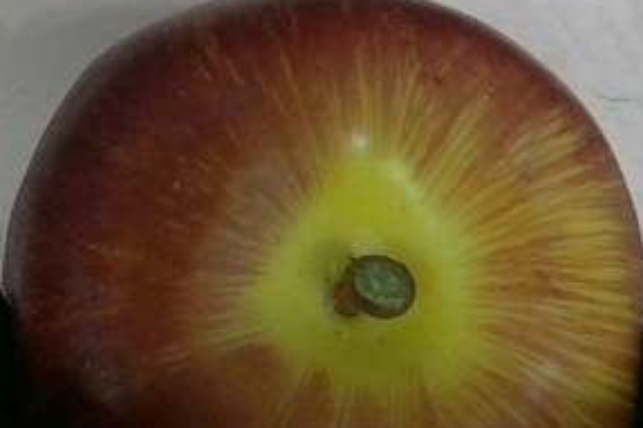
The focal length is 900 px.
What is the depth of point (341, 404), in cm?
8.4
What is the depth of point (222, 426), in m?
0.083
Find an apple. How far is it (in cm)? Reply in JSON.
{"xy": [323, 270], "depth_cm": 8.7}
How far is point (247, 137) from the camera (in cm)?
8.9
